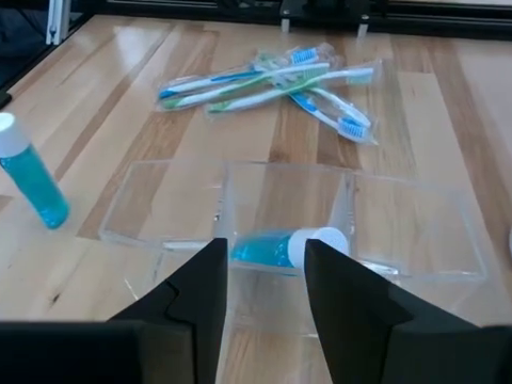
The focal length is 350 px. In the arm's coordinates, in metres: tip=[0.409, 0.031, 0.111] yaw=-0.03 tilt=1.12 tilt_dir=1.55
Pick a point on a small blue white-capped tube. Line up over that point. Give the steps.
Small blue white-capped tube: at (282, 251)
Going straight down, the gripper lands at: (255, 373)
Offset right in the picture: about 0.010 m
Offset up in the picture: about 0.024 m
Picture right, in the arm's axes = (cos(yaw), sin(yaw)) = (cos(-0.03), sin(-0.03)) = (1.000, -0.030)
Picture up, in the arm's axes = (-sin(yaw), cos(yaw)) = (0.030, 1.000)
Move = offset right * picture right + offset up * picture up = 0.010 * (1.000, -0.030) + 0.024 * (0.030, 1.000) = (0.011, 0.024) m
New position = tip + move = (0.409, 0.031) + (0.011, 0.024) = (0.420, 0.055) m
Distance to move = sqrt(0.011^2 + 0.024^2) = 0.026 m
Already lined up (within 0.02 m)? 0.026 >= 0.02, so no
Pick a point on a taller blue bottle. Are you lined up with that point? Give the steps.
Taller blue bottle: at (25, 172)
Going straight down, the gripper lands at: (255, 373)
Offset right in the picture: about -0.153 m
Offset up in the picture: about 0.109 m
Picture right, in the arm's axes = (cos(yaw), sin(yaw)) = (cos(-0.03), sin(-0.03)) = (1.000, -0.030)
Picture up, in the arm's axes = (-sin(yaw), cos(yaw)) = (0.030, 1.000)
Move = offset right * picture right + offset up * picture up = -0.153 * (1.000, -0.030) + 0.109 * (0.030, 1.000) = (-0.150, 0.114) m
New position = tip + move = (0.409, 0.031) + (-0.150, 0.114) = (0.259, 0.145) m
Distance to move = sqrt((-0.150)^2 + 0.114^2) = 0.188 m
Lined up (within 0.02 m)? 0.188 >= 0.02, so no
